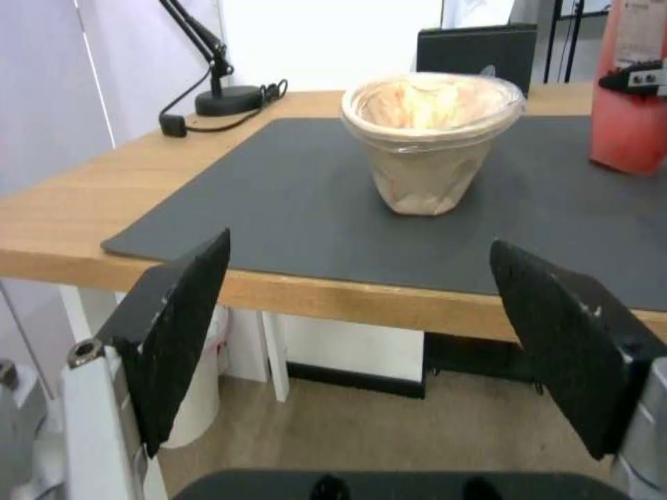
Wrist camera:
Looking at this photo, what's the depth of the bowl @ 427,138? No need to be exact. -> Around 21 centimeters.
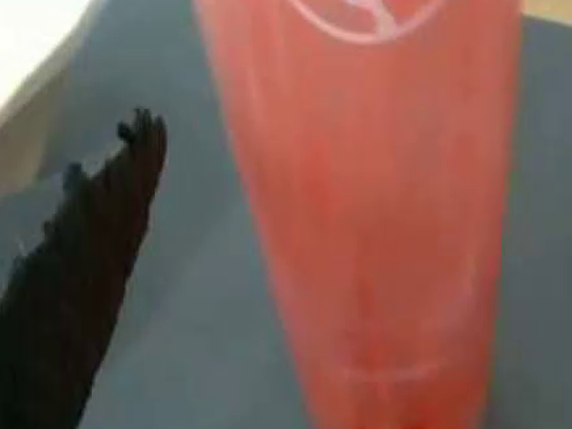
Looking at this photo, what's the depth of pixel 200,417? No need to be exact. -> Around 19 centimeters.
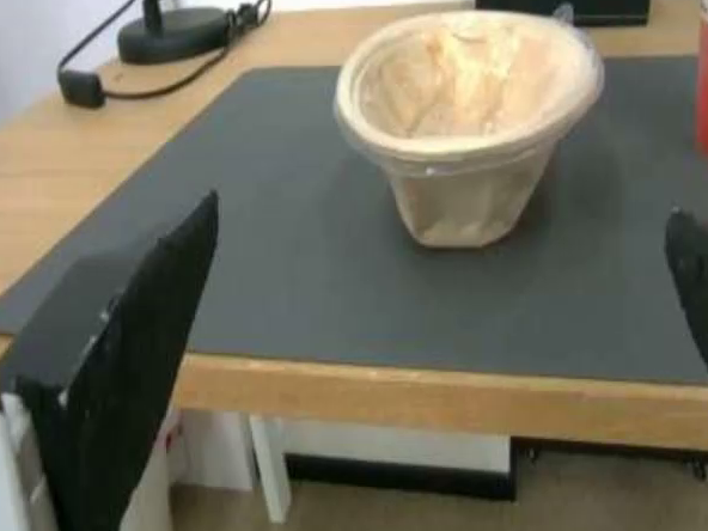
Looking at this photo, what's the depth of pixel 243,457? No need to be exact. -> Around 120 centimeters.
